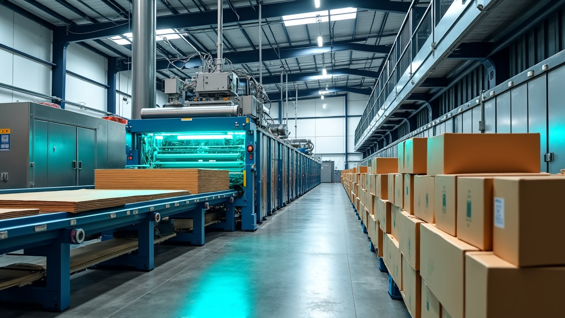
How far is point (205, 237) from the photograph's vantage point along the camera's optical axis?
632cm

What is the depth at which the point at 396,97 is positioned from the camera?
9.92 meters

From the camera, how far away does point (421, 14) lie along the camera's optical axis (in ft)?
39.3

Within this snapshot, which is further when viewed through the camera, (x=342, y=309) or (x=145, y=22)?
(x=145, y=22)

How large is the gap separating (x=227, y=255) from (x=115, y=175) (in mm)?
2170

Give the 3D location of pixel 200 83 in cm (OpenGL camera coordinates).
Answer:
(-178, 163, -720)

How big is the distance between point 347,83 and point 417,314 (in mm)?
29090

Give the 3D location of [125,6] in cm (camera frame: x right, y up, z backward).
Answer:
(-598, 581, -1268)

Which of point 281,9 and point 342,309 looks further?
point 281,9

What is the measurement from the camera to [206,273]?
402cm

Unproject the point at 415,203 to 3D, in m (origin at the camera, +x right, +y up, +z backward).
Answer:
(1.08, -0.37, -2.71)

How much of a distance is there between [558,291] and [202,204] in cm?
478

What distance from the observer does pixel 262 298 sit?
10.6 feet

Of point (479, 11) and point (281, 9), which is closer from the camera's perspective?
point (479, 11)

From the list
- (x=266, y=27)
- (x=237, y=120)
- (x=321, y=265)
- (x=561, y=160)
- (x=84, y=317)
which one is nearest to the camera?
(x=84, y=317)

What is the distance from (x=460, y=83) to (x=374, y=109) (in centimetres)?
810

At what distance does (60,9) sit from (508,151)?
15495mm

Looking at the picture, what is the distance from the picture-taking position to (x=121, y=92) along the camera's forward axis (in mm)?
18156

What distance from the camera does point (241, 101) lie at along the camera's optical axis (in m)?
7.44

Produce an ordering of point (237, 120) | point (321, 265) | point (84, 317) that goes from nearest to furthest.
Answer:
point (84, 317)
point (321, 265)
point (237, 120)

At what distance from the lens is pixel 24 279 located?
2.90m

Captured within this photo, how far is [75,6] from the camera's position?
1262cm

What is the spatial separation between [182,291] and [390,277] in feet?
6.92
